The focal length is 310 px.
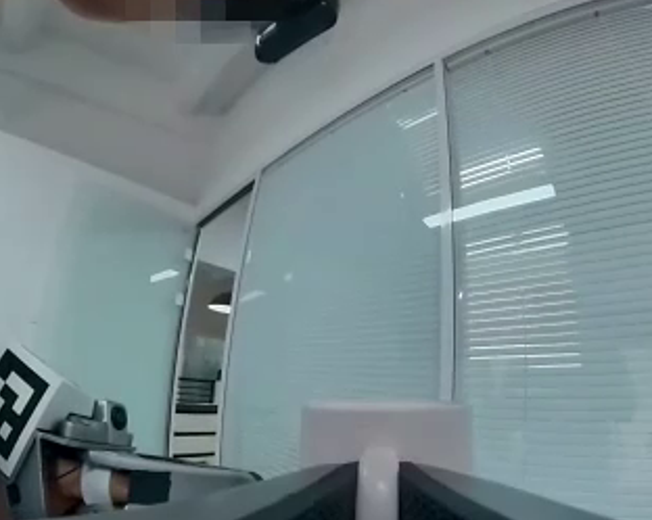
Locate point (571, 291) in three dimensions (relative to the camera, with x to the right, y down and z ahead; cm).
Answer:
(52.3, 5.1, 54.9)

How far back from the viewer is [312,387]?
1.044 m

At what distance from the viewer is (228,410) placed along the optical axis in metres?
1.455

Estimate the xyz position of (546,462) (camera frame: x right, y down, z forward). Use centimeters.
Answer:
(43.8, 40.4, 45.3)

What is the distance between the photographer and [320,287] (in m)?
1.181

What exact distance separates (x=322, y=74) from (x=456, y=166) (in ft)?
4.299

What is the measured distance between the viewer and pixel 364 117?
1.350m

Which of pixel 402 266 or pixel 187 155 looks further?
pixel 187 155

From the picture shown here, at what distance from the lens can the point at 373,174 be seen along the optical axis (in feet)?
3.846

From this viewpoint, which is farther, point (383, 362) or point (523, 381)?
point (383, 362)

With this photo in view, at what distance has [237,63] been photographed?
8.511ft

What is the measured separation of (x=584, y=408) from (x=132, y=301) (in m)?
2.732

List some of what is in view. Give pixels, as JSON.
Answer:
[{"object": "cup", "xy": [391, 431]}]

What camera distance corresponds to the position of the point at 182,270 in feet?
8.528

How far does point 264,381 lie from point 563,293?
1155 millimetres

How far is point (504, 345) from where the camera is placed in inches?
24.35

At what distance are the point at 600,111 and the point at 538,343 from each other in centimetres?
64.2

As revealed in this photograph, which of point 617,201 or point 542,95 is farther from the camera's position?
point 542,95
